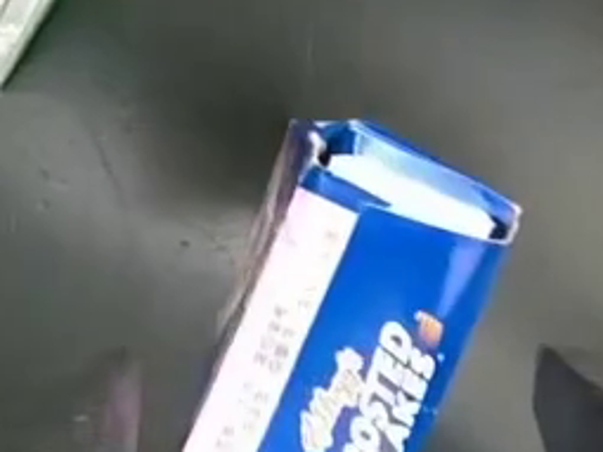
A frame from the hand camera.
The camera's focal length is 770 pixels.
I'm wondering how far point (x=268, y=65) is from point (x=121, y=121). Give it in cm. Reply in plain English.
In the real scene, point (x=121, y=121) and point (x=268, y=65) are separated by 5.0 cm, point to point.
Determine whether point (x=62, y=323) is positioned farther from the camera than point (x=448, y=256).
Yes.
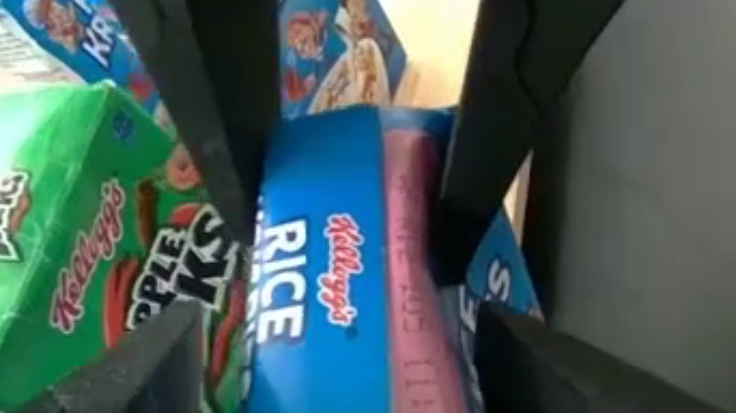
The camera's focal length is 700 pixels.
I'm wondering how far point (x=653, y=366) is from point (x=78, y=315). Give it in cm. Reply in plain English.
In the real scene, point (x=78, y=315) and point (x=653, y=366) are separated by 18.3 cm, point to point.
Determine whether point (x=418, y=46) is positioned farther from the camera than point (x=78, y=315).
Yes.
